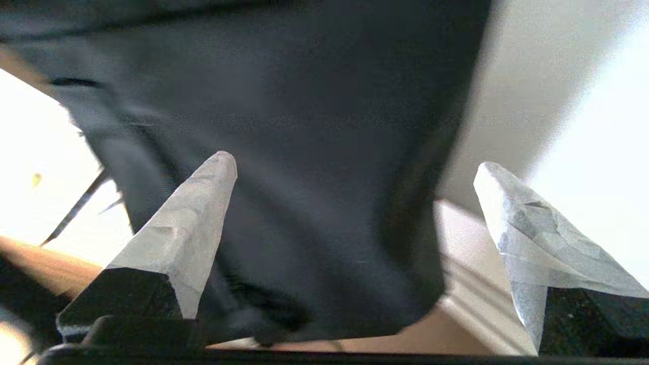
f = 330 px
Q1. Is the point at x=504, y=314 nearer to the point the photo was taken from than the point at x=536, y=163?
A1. Nope.

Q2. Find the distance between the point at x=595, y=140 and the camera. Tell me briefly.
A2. Close to 25.0 cm.

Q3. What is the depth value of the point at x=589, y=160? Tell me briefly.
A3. Approximately 24.8 cm.

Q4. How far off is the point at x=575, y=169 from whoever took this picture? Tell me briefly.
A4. It's roughly 25.3 cm from the lens.

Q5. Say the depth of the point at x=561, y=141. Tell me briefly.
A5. The camera is 26.6 cm from the point at x=561, y=141.

